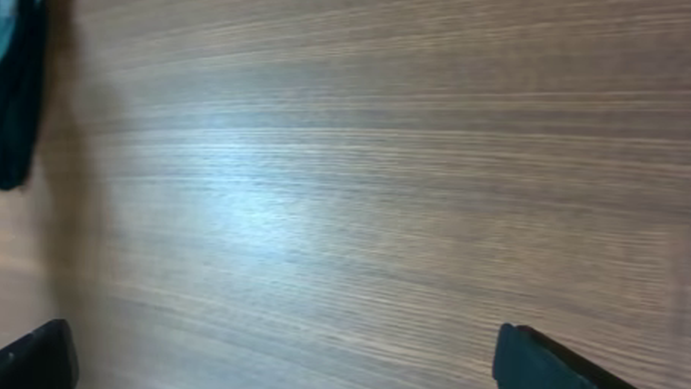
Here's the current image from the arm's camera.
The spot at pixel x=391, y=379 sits 32.1 centimeters from the camera.
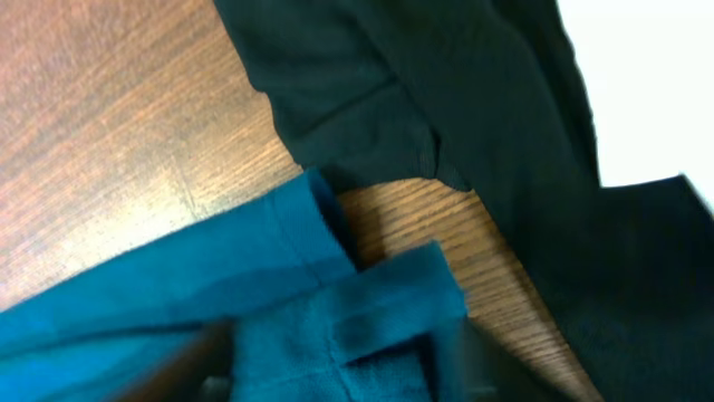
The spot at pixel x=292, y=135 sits 14.6 centimeters from the camera.
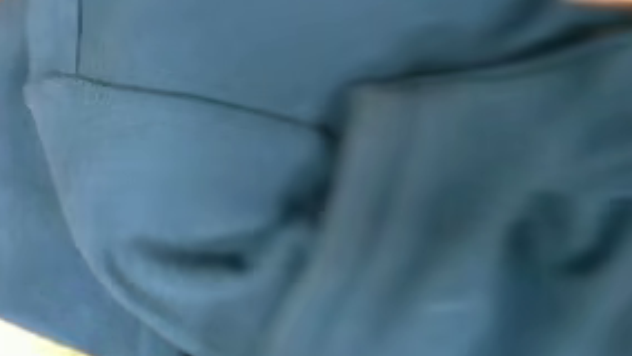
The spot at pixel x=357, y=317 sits 29.9 centimeters from the camera.
